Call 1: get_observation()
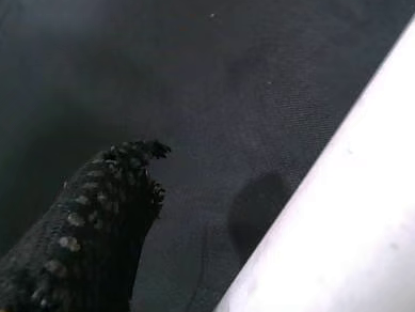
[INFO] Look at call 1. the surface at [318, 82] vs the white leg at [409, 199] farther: the surface at [318, 82]
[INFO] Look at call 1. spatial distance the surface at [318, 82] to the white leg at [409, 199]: 0.083 metres
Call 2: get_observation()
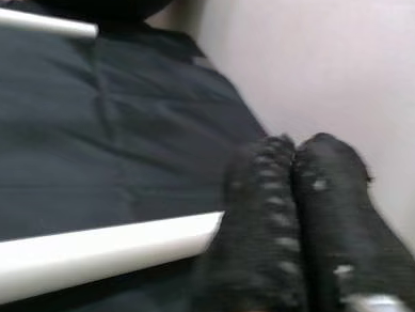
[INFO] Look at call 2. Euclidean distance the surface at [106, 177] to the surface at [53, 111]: 0.125 metres
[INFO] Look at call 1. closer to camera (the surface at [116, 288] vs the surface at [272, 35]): the surface at [116, 288]
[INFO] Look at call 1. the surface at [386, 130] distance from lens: 0.066 metres
